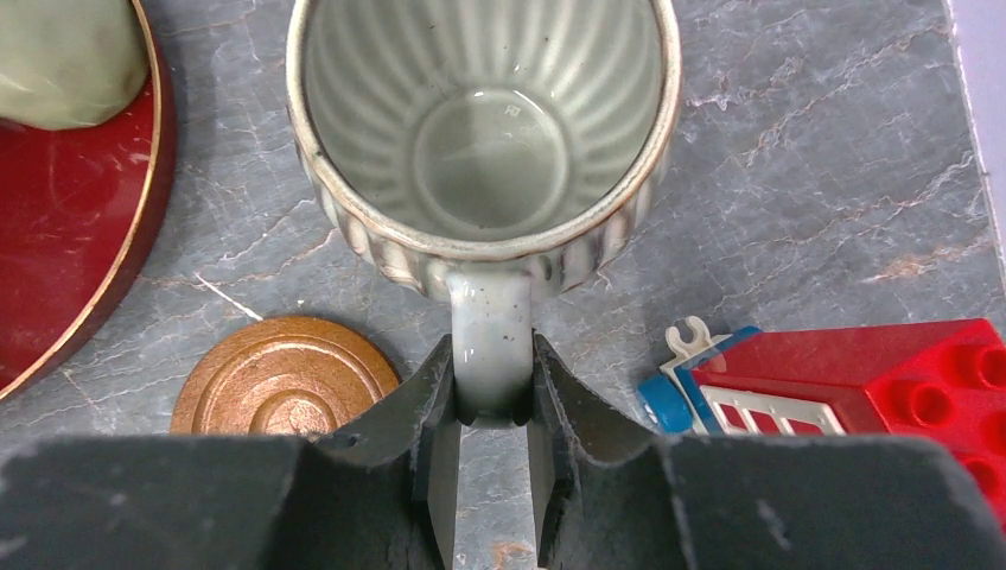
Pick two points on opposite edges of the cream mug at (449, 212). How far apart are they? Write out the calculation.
Physical span ~ 7.8 cm
Opposite edges: (325, 212), (645, 212)
Apparent span = 645 - 325 = 320 px
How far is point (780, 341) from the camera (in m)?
0.17
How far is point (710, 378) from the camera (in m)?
0.19
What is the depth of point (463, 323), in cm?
12.3
